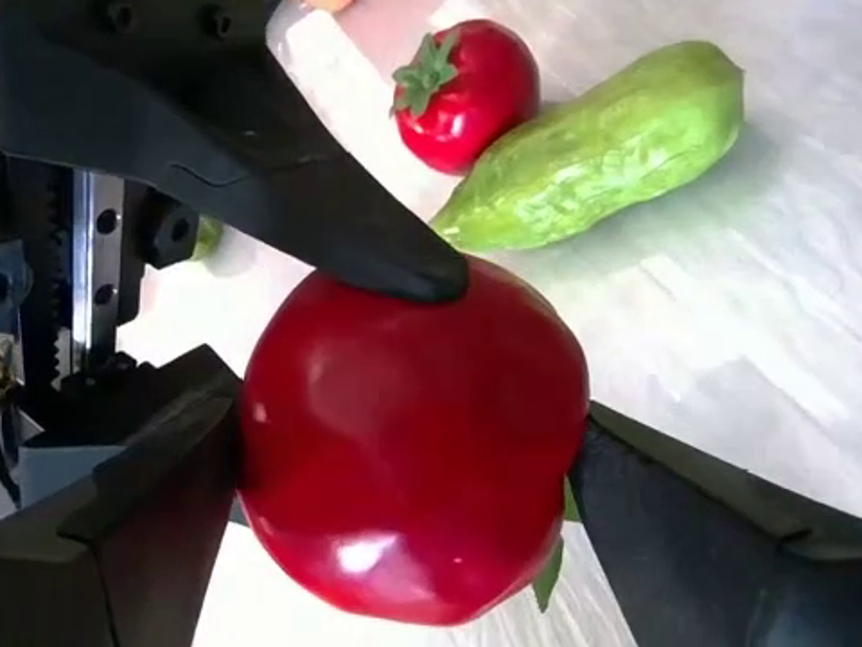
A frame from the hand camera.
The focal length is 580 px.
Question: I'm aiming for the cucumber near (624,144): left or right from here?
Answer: Right

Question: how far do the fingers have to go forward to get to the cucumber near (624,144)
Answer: 11.7 cm

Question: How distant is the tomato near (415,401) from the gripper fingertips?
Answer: 2.5 cm

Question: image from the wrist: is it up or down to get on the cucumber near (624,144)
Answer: Up

